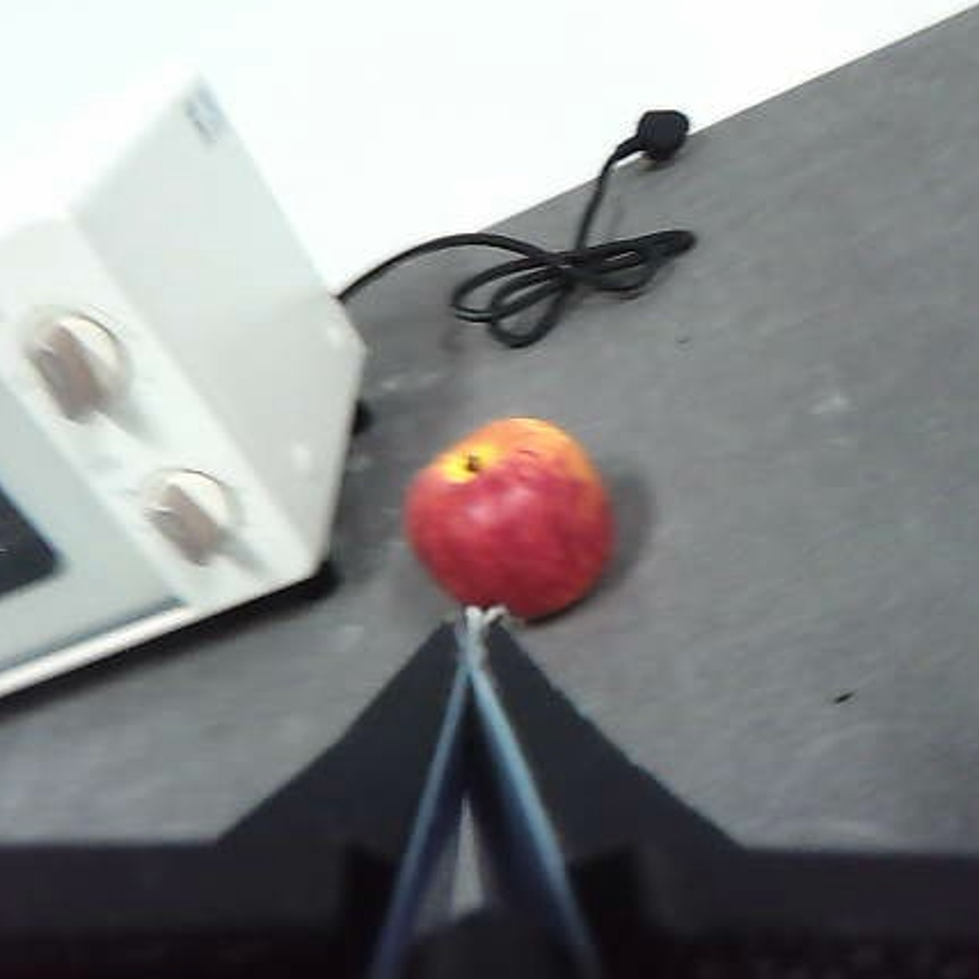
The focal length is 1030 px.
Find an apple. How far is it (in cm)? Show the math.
Location: (506, 515)
Edges: (460, 442), (569, 606)
Apparent size = √((569 − 460)² + (606 − 442)²) = 197 px
Real size ≈ 7.5 cm
Depth = focal length × real size / apparent size = 1030 × 7.5 / 197 = 39.2 cm
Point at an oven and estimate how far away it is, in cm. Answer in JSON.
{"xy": [24, 428], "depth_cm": 39.8}
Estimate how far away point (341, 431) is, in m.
0.527
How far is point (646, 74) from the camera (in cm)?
72.7
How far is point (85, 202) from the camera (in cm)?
36.9
